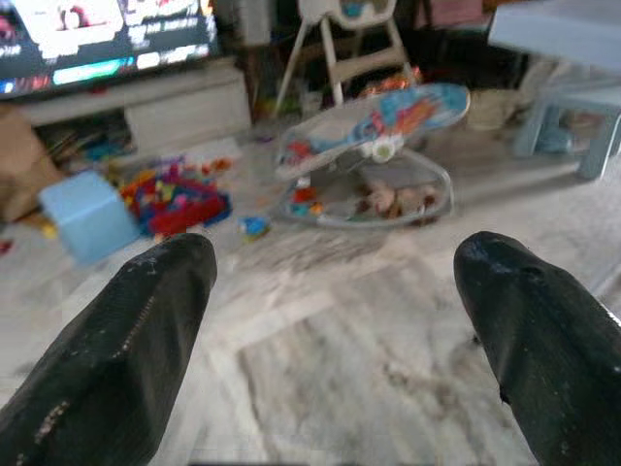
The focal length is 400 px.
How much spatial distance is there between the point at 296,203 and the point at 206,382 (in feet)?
2.265

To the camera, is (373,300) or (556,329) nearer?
(556,329)

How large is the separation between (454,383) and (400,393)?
0.421 ft

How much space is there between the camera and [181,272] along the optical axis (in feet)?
0.262

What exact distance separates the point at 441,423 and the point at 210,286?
0.917m

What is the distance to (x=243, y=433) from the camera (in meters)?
0.879

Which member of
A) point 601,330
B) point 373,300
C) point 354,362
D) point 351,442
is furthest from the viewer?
point 373,300

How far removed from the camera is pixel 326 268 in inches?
47.66

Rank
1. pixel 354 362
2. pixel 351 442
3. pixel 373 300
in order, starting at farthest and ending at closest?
pixel 373 300 > pixel 354 362 > pixel 351 442

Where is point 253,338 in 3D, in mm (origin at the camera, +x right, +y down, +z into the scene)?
(-152, 271, 1049)

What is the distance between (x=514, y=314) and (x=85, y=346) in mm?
75

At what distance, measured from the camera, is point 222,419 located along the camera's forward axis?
35.52 inches

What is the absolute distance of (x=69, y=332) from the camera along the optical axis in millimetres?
64

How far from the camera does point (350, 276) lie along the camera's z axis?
1.183m

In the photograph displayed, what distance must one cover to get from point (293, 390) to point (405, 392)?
10.09 inches

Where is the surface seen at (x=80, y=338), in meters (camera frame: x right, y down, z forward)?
(-0.036, 0.016, 0.062)

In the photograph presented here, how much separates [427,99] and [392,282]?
66.6cm

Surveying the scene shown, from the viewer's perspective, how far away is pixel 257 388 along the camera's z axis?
0.951 metres

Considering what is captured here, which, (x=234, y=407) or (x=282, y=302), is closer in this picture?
(x=234, y=407)

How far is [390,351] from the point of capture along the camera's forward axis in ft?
3.261

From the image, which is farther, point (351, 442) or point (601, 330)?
point (351, 442)

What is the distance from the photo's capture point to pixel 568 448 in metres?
0.065

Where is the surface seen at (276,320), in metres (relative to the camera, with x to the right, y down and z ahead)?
(-0.097, 0.233, 1.084)
